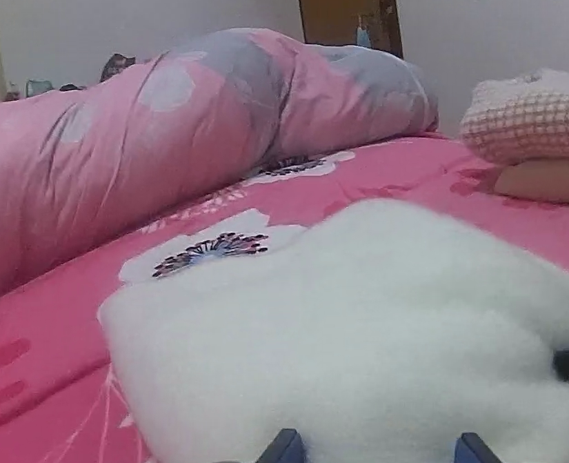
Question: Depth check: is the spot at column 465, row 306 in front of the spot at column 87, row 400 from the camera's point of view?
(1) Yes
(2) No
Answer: 1

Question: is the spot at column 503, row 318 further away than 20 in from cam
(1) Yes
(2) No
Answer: 2

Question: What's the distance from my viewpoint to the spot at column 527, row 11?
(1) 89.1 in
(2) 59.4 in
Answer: 2

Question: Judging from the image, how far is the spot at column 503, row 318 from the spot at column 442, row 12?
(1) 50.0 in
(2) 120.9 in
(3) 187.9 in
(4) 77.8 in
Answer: 4

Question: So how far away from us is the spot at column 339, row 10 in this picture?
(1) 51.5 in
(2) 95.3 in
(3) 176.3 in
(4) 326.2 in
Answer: 2

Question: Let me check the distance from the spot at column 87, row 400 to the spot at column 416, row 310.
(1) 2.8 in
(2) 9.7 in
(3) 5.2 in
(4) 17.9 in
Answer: 2

